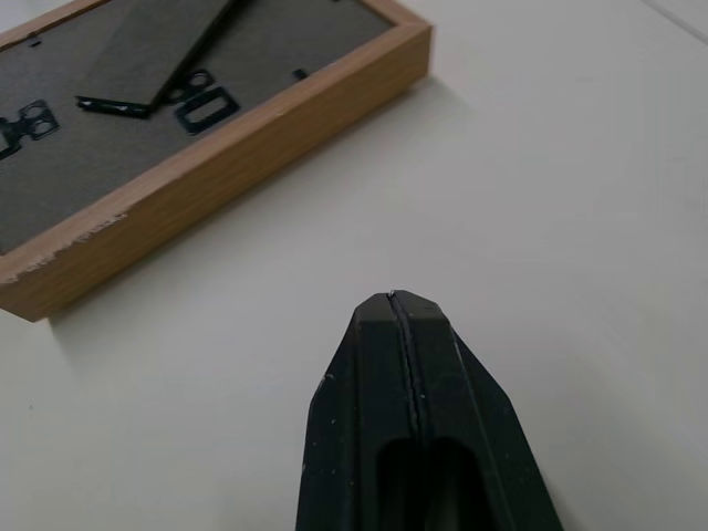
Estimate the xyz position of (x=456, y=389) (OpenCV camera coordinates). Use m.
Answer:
(0.016, 0.018, 0.063)

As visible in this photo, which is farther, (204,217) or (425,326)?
(204,217)

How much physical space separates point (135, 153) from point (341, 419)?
12.9 centimetres

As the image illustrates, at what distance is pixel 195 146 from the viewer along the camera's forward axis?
0.477ft

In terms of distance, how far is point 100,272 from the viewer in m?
0.14

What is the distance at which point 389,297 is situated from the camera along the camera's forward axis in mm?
91

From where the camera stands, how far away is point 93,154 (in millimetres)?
152

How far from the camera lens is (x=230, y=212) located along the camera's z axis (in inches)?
6.45

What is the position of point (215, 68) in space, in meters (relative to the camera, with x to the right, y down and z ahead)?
(-0.052, -0.075, 0.166)

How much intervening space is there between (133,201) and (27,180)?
0.144 ft

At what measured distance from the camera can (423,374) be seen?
2.55 inches

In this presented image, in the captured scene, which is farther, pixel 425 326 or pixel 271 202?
pixel 271 202

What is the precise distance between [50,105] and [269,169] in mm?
92

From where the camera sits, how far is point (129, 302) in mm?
152

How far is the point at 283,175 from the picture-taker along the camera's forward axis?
171 mm

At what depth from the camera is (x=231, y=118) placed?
0.15m

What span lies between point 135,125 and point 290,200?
0.203 ft

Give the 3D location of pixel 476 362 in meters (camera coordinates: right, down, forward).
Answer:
(0.021, 0.016, 0.072)

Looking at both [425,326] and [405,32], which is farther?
[405,32]

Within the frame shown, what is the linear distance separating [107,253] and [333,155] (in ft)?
0.29

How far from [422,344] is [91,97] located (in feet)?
0.53
